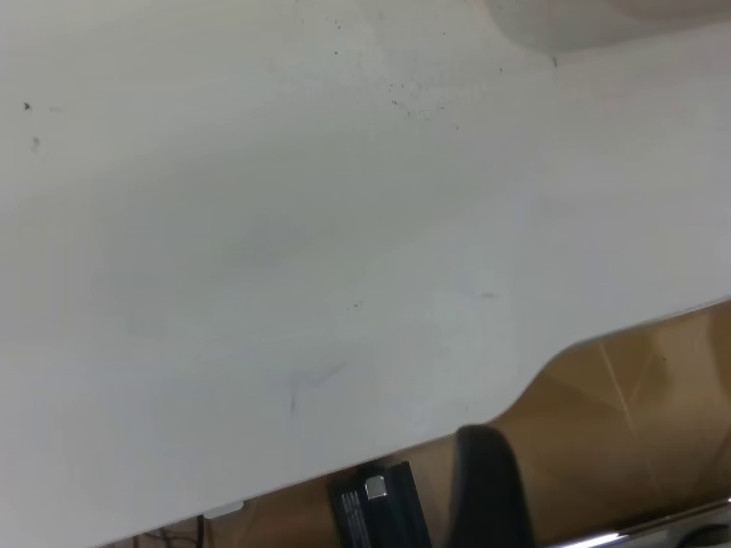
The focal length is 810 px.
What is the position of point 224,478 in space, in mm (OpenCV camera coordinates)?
(-67, 98, 386)

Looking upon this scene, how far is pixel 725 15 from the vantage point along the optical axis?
1.473ft

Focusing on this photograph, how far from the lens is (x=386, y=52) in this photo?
442 mm

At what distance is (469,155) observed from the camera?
42.7cm

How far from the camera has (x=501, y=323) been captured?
40.4cm

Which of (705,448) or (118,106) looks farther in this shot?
(705,448)

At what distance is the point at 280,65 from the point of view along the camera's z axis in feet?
1.444

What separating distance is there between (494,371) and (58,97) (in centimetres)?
26.9

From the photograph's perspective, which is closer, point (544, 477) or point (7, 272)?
point (7, 272)

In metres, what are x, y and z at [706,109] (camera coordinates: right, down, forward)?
(0.178, -0.086, 0.434)

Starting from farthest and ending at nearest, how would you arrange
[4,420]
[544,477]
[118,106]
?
[544,477] → [118,106] → [4,420]

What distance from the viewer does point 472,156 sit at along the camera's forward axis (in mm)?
427

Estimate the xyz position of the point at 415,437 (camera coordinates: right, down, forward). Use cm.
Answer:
(2.4, 7.9, 39.0)

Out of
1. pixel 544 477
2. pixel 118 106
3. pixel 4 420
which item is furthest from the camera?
pixel 544 477

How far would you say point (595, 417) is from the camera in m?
1.181

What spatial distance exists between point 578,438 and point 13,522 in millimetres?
931

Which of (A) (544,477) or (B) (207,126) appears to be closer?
(B) (207,126)

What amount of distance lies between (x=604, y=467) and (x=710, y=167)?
2.708 ft

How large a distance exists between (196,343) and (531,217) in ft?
0.595

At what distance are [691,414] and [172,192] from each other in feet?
3.219

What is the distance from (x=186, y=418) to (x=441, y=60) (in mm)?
230

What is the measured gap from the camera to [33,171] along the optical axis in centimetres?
42.5

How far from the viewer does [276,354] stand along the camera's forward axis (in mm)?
400
